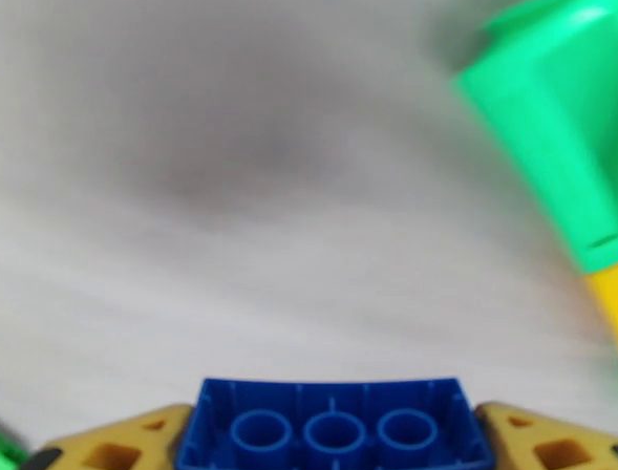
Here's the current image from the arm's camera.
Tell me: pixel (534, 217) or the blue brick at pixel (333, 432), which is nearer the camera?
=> I'd say the blue brick at pixel (333, 432).
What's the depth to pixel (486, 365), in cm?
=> It's roughly 21 cm from the lens.
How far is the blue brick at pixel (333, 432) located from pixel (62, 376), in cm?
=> 13 cm or so.
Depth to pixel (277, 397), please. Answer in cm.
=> Depth: 9 cm.
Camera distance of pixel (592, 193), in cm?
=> That's 16 cm.
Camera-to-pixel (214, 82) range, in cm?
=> About 15 cm from the camera.
